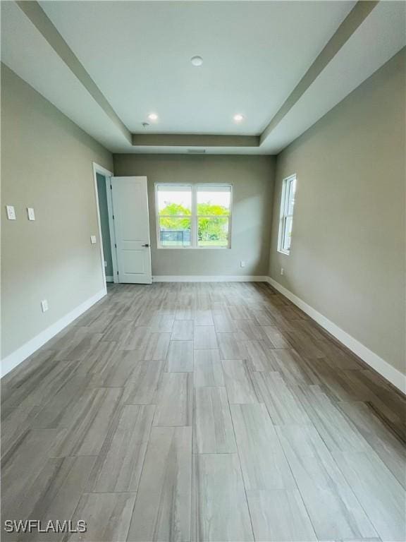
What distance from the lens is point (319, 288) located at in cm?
281

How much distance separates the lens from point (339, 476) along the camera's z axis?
1.08m

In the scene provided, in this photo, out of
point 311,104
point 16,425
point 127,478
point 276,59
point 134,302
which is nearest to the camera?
point 127,478

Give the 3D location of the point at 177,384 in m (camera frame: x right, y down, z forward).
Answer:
(-0.21, 0.95, 1.71)

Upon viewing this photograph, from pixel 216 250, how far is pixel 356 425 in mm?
3692

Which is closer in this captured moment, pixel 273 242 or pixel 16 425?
pixel 16 425

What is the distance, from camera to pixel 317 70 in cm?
196

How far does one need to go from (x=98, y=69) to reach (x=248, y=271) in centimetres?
402

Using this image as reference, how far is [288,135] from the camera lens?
3332mm

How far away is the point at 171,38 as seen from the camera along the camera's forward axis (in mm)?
1753

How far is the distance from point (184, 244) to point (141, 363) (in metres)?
3.11

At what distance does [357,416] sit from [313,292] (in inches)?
69.7

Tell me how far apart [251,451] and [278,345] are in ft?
4.06

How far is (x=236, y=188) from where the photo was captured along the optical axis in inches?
173

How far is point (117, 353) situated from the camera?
6.98 feet

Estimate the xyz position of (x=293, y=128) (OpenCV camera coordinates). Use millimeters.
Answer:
(1366, -2142, 3064)

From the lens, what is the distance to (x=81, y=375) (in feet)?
5.94

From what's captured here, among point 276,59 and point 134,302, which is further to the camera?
point 134,302

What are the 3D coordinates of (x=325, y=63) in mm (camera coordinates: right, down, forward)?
(1108, -1864, 1831)

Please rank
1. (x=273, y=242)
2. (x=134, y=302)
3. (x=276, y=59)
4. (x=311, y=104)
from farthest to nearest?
(x=273, y=242) > (x=134, y=302) > (x=311, y=104) > (x=276, y=59)

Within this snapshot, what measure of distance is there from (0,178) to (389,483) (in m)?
3.42

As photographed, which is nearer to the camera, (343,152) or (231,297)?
(343,152)

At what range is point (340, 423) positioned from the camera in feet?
4.53
